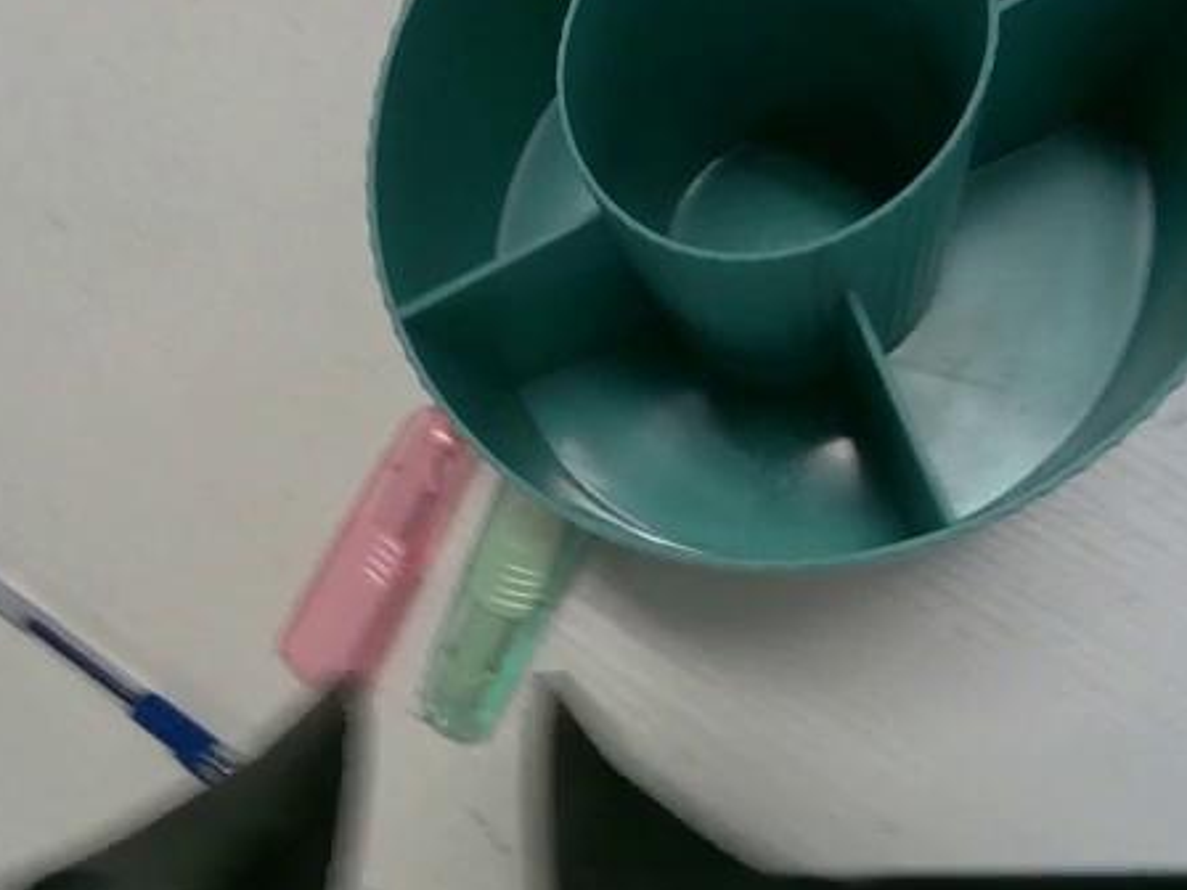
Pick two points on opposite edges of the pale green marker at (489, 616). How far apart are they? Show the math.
Actual size ≈ 2.6 cm
Edges: (450, 600), (538, 637)
Size in the image = √((538 - 450)² + (637 - 600)²) = 95 px
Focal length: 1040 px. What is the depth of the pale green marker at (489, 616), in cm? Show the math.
Depth = focal length · actual size / size in the image = 1040 · 2.6 / 95 = 28.5 cm
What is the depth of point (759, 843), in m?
0.260
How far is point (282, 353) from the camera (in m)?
0.307
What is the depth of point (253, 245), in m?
0.311
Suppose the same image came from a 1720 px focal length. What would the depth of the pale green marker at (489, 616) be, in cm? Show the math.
Depth = focal length · actual size / size in the image = 1720 · 2.6 / 95 = 47.1 cm
